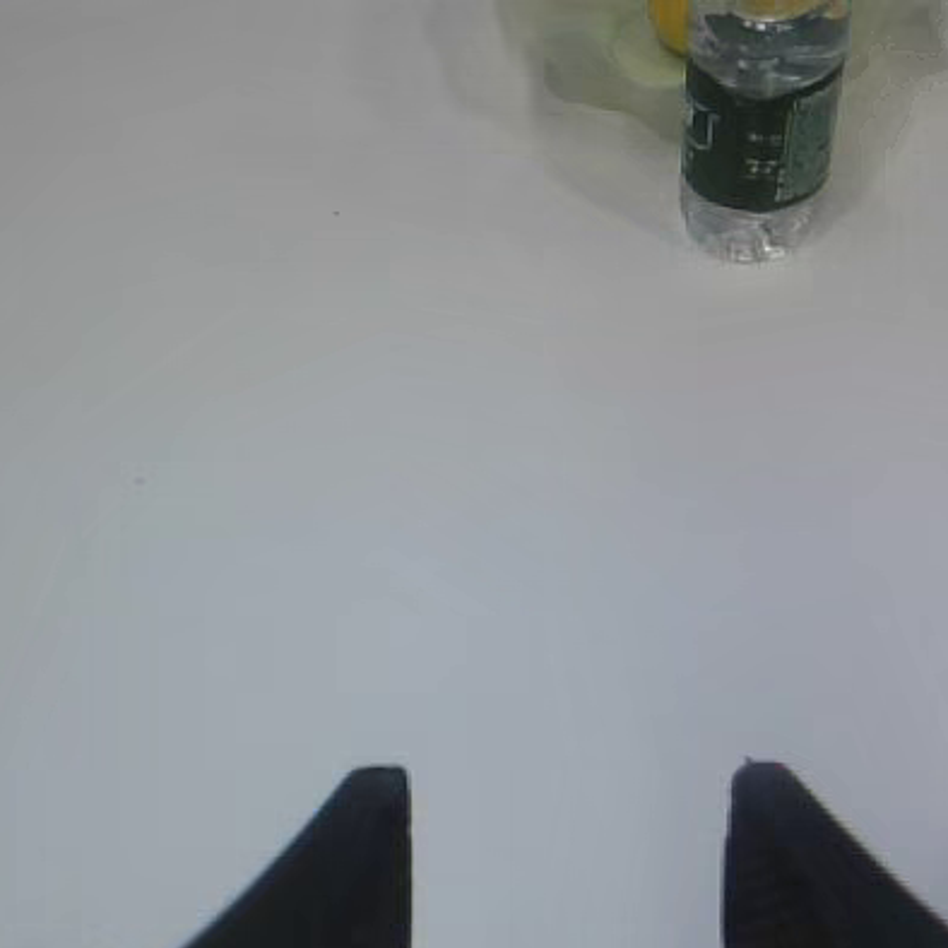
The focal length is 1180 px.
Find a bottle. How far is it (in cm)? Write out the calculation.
Position in the image: (766, 58)
Opposite edges: (687, 126), (831, 132)
Size in the image = sqrt((831 - 687)^2 + (132 - 126)^2) = 144 px
Real size: about 5.5 cm
Distance from the camera = focal length * real size / size in the image = 1180 * 5.5 / 144 = 45.1 cm
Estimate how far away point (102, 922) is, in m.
0.343
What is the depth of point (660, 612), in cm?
39.5
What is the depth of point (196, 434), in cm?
45.5
